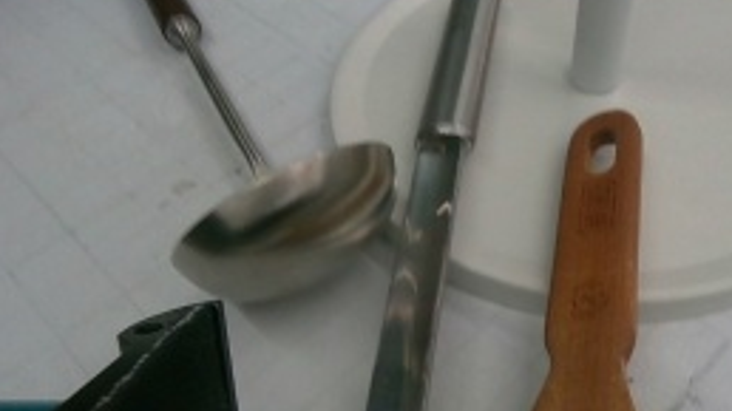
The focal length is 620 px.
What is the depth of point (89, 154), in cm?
24.5
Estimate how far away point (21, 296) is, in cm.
20.7
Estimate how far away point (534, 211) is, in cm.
20.4
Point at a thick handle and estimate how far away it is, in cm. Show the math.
Pixel: (461, 63)
Opposite edges: (441, 48), (488, 57)
Apparent size = sqrt((488 - 441)**2 + (57 - 48)**2) = 48 px
Real size ~ 1.9 cm
Distance from the camera = focal length * real size / apparent size = 620 * 1.9 / 48 = 24.5 cm
